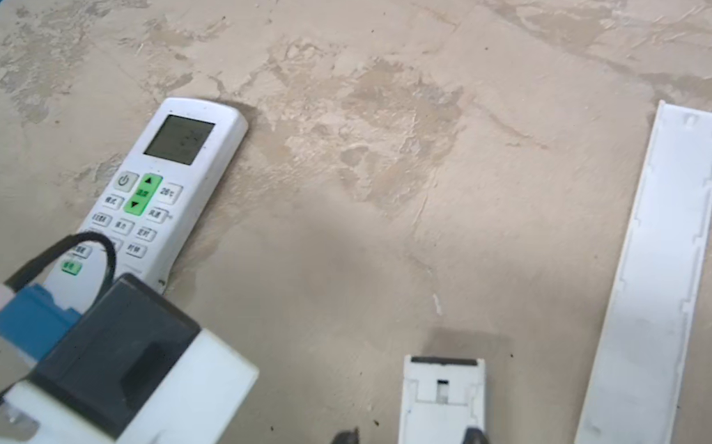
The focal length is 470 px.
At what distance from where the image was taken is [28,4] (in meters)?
0.42

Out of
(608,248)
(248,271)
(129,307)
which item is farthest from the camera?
(248,271)

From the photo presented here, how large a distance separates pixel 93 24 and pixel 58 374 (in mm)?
336

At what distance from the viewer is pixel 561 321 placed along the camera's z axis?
18.5 cm

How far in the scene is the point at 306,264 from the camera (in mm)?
232

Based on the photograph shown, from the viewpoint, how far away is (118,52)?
13.87 inches

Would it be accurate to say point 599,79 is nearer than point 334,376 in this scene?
No

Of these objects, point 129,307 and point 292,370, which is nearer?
point 129,307

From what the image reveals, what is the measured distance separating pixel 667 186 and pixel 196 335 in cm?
19.3

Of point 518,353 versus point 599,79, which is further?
point 599,79

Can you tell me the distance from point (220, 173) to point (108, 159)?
8.7 centimetres

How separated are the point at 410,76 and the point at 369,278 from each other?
0.373 ft

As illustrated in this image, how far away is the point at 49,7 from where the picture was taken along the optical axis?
40.7cm

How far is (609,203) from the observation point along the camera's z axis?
0.650 ft

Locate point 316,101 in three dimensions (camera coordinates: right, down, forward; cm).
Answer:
(-2.2, -6.6, 27.6)

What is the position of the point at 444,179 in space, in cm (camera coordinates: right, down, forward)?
(4.5, -2.0, 22.9)

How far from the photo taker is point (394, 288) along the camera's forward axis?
213mm

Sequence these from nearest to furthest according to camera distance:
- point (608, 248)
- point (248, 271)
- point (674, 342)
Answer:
1. point (674, 342)
2. point (608, 248)
3. point (248, 271)

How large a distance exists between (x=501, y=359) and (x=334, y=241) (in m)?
0.09

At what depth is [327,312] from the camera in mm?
219

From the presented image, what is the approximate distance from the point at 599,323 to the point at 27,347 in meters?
0.19

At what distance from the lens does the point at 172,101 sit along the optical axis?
28.6 centimetres

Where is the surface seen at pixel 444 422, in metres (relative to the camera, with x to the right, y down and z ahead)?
(0.031, 0.064, 0.163)
